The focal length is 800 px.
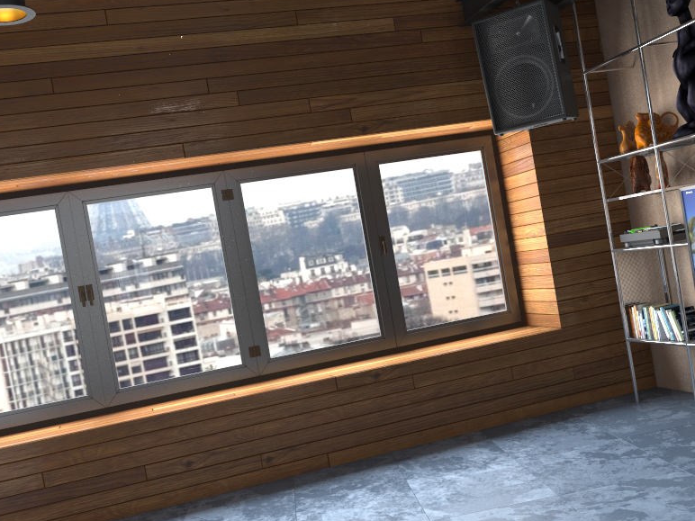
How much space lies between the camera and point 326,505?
160 inches

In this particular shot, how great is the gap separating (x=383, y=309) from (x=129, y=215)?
1773 mm

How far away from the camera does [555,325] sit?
5.32m

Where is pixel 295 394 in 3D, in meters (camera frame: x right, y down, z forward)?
(-0.31, 0.80, 4.75)

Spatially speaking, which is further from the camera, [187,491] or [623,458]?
[187,491]

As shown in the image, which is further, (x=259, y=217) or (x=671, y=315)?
(x=259, y=217)

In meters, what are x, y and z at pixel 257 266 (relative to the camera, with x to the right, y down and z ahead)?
(-0.59, 0.04, 5.20)

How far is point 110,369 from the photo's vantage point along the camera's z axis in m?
4.90

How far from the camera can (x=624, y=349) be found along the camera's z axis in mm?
5393

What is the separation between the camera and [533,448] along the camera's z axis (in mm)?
4451

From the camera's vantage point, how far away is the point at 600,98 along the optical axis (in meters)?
5.42

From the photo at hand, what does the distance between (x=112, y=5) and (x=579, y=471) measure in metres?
3.57

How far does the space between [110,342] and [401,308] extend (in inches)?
75.6

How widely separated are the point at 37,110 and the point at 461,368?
2.93 meters

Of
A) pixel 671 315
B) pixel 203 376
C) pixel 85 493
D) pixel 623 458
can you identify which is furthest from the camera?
pixel 203 376

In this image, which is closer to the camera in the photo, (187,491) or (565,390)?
(187,491)

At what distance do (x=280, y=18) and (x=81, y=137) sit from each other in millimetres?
1372

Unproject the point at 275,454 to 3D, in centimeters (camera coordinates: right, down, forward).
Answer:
(-43, 115, 470)

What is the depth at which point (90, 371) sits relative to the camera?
16.0ft

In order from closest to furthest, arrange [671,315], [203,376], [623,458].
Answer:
[623,458] → [671,315] → [203,376]

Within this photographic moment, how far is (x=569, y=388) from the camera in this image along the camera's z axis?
5.26m

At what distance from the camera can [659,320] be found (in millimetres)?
4815

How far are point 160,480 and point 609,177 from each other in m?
3.48
